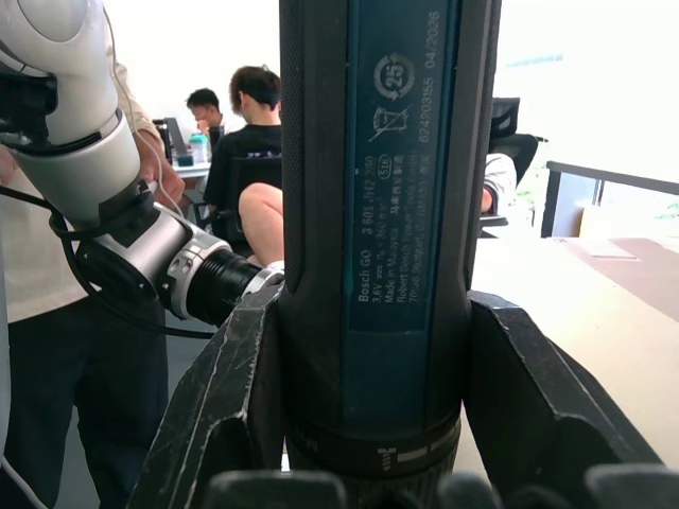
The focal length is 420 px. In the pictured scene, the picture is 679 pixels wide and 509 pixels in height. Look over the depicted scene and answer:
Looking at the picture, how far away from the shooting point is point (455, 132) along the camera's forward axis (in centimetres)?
6.3

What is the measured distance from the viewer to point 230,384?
6.1 cm

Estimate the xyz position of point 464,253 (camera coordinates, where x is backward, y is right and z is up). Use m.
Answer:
(-0.070, 0.021, 0.000)

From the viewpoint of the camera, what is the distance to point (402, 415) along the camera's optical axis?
0.246 ft

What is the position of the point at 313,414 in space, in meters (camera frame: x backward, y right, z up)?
(-0.077, -0.005, -0.030)

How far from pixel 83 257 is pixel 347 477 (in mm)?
278

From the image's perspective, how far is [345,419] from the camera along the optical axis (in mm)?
75

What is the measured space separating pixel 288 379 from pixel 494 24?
0.231 feet

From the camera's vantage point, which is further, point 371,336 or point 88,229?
point 88,229

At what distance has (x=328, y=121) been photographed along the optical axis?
0.06m

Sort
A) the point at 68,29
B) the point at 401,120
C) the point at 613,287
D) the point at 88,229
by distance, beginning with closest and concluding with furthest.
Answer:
the point at 401,120 → the point at 68,29 → the point at 88,229 → the point at 613,287

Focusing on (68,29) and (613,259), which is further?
(613,259)

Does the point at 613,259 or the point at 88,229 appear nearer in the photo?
the point at 88,229

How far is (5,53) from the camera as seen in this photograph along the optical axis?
0.613 feet

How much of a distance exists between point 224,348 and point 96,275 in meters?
0.27

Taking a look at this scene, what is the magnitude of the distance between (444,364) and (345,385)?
1.8cm

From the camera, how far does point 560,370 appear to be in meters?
0.06

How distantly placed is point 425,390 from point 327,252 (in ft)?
0.10

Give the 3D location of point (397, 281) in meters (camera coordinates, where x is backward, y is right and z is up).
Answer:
(-0.068, 0.009, -0.005)

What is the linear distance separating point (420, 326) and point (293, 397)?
29mm

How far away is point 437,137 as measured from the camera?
0.06 metres

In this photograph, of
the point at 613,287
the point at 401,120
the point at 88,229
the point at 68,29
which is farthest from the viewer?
the point at 613,287

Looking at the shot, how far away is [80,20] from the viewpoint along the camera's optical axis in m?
0.20
